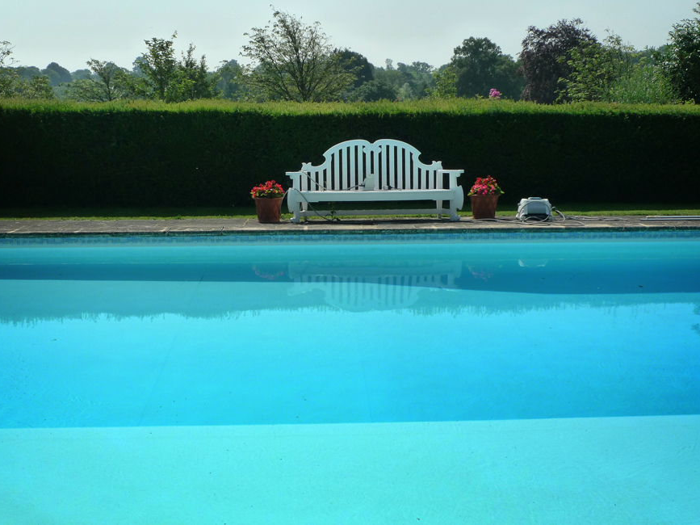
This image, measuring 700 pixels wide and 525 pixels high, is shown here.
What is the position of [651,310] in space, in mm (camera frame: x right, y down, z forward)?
(2551, 406, 5365)

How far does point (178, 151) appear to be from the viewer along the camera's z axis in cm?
1066

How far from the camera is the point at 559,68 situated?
39.0 metres

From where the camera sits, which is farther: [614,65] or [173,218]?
[614,65]

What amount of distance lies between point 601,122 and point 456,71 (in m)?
53.9

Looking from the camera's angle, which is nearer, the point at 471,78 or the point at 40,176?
the point at 40,176

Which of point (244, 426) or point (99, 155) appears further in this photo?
point (99, 155)

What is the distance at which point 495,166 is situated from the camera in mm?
10990

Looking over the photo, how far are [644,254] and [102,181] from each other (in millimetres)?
8477

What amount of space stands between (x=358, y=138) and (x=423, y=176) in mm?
1940

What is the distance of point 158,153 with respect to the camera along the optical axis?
1067 centimetres

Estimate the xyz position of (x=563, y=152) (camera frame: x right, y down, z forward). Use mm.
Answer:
(3725, -1926, 11086)

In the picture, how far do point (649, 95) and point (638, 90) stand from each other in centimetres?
69

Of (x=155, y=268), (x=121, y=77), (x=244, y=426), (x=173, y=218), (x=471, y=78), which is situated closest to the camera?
(x=244, y=426)

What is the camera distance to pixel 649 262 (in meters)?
7.54

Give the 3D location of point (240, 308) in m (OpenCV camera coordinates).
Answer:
(-0.94, 0.40, 5.40)

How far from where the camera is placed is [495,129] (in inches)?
429

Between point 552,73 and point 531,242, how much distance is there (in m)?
34.6

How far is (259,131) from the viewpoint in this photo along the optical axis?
35.0ft

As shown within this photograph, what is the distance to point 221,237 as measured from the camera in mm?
8065

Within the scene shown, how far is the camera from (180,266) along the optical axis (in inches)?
286

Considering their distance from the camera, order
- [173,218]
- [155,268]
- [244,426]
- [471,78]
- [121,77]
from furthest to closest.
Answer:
[471,78]
[121,77]
[173,218]
[155,268]
[244,426]

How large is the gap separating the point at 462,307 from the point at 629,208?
652 cm
